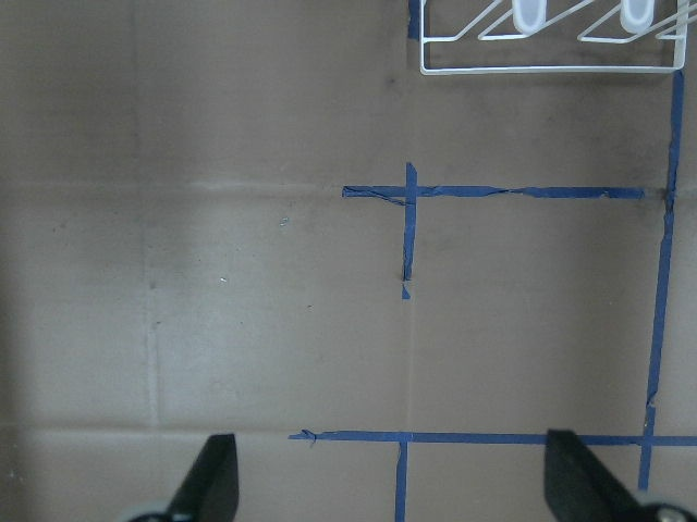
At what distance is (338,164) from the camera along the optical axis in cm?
46.9

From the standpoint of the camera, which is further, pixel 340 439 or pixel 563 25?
pixel 340 439

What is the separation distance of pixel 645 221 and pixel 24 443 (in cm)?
64.7

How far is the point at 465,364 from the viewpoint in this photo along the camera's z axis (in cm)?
49.1

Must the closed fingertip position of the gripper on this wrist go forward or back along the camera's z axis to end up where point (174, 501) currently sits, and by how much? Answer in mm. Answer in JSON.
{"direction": "back", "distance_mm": 49}

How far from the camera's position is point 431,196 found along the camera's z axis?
0.471m

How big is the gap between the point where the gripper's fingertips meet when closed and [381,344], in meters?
0.332

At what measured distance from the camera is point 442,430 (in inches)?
19.71

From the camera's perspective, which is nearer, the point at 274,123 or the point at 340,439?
the point at 274,123

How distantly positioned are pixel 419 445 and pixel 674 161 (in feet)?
1.178

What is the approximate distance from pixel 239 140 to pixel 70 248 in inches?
7.63

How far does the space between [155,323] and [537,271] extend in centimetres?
37.0

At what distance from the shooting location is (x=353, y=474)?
1.670ft

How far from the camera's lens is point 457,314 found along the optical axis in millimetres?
485

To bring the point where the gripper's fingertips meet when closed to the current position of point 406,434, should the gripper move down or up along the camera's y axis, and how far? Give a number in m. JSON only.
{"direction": "down", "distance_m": 0.115}

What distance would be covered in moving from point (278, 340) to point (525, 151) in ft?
0.960

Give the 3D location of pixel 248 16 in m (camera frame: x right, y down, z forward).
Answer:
(-0.091, -0.219, 0.454)

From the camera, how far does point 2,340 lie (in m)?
0.499

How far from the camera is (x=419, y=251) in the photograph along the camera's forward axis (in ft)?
1.569

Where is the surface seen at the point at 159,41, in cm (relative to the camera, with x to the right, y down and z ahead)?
(-17.3, -19.9, 45.8)

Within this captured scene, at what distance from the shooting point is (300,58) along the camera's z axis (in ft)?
1.501

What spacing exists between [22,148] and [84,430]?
28.2 cm

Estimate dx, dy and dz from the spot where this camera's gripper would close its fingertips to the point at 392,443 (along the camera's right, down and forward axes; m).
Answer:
(0.030, 0.124, 0.343)

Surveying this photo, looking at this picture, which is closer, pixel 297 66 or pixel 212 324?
pixel 297 66

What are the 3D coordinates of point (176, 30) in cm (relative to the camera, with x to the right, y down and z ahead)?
(-15.7, -20.8, 45.7)
